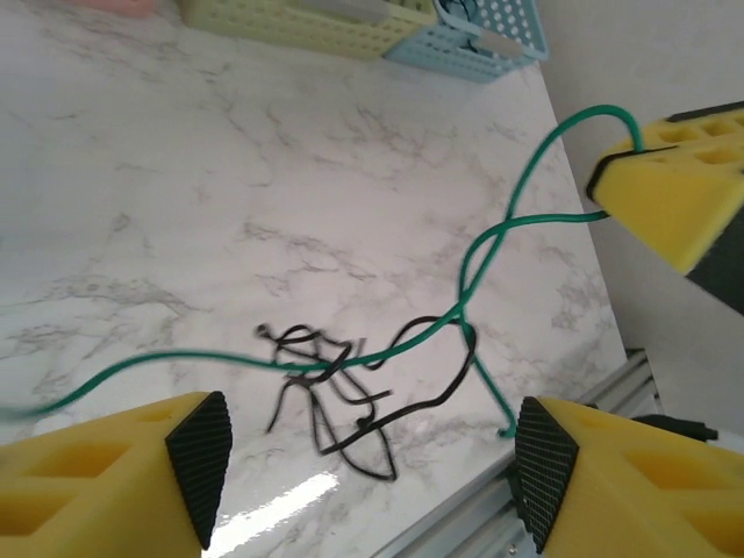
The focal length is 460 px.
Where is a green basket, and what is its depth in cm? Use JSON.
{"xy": [283, 22], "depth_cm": 35.4}
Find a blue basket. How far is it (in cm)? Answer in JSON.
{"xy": [450, 47], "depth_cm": 46.6}
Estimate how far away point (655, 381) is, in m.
0.722
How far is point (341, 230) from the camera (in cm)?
38.9
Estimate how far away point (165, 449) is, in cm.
7.0
